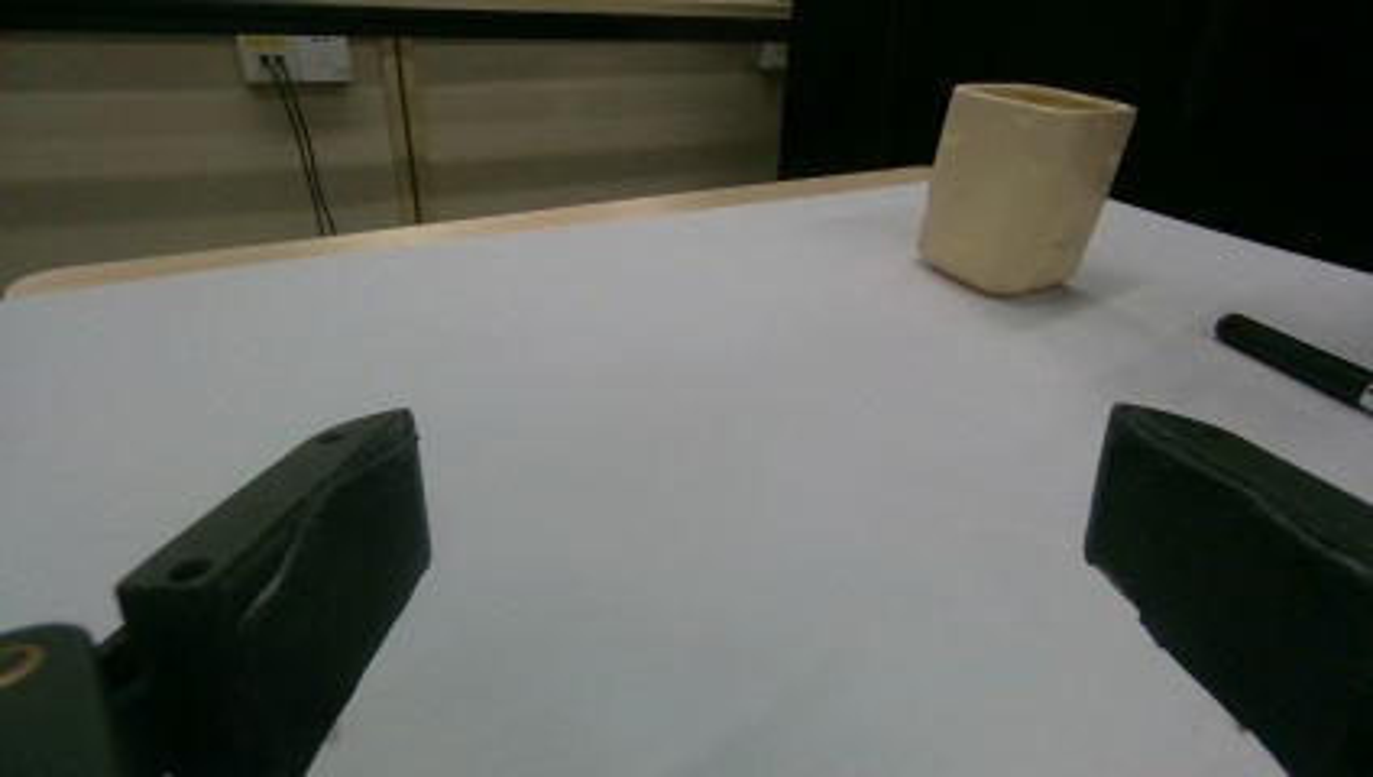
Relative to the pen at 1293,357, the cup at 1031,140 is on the left in the image.
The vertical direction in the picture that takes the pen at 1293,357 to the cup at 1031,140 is up.
